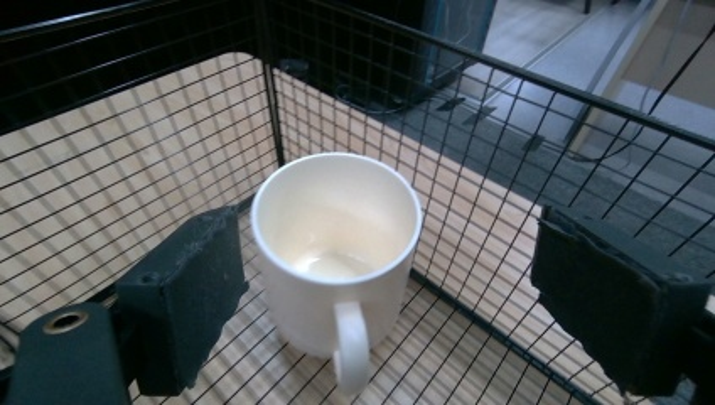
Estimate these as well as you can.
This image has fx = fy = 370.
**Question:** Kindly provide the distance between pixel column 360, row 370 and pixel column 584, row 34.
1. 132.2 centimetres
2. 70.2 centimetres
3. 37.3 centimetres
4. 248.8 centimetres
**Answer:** 4

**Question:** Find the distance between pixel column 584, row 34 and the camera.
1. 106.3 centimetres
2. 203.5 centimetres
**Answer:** 2

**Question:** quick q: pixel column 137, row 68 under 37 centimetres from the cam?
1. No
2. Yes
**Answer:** 1

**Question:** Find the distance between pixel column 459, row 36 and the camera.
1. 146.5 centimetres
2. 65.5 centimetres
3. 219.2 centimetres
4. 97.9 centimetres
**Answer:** 1

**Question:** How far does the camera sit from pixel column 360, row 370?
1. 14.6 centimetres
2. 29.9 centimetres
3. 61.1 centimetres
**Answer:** 1

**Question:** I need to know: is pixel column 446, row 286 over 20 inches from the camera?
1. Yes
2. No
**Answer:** 2

